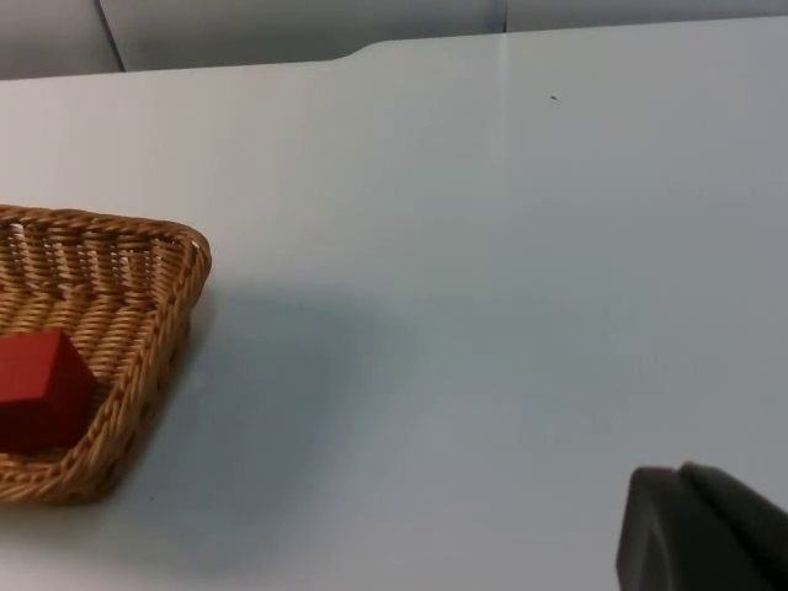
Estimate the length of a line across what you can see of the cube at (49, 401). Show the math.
Real size ≈ 6.9 cm
Opposite edges: (49, 330), (49, 451)
Size in pixels = 451 - 330 = 121 px
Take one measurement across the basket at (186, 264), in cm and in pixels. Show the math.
Real size ≈ 18.1 cm
Opposite edges: (105, 214), (105, 493)
Size in pixels = 493 - 214 = 279 px
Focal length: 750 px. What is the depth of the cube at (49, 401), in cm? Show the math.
Distance = focal length * real size / size in pixels = 750 * 6.9 / 121 = 42.8 cm
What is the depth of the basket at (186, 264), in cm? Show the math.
Distance = focal length * real size / size in pixels = 750 * 18.1 / 279 = 48.7 cm
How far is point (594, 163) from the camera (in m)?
0.603
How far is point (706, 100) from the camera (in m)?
0.648
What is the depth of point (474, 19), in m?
0.763
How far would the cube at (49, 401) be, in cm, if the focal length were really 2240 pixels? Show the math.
Distance = focal length * real size / size in pixels = 2240 * 6.9 / 121 = 127.7 cm
